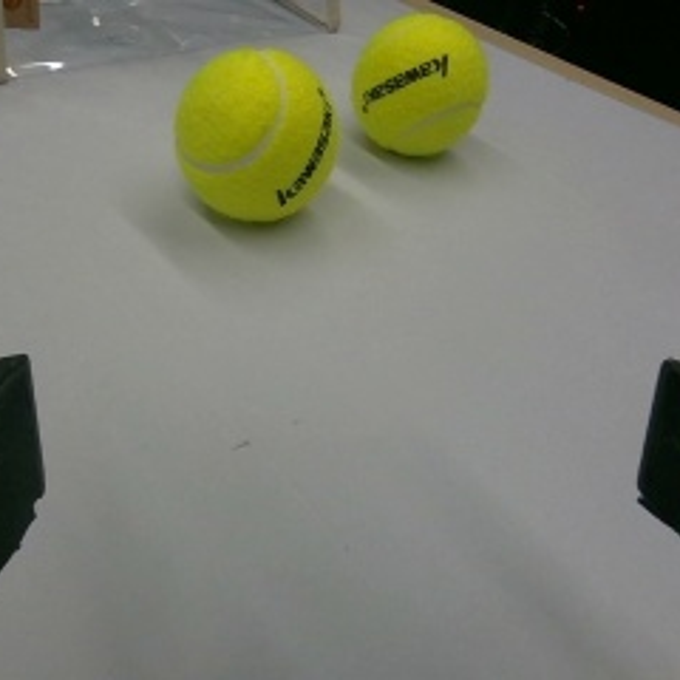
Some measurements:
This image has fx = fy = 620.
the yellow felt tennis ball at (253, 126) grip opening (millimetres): 61
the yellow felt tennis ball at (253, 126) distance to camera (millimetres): 218
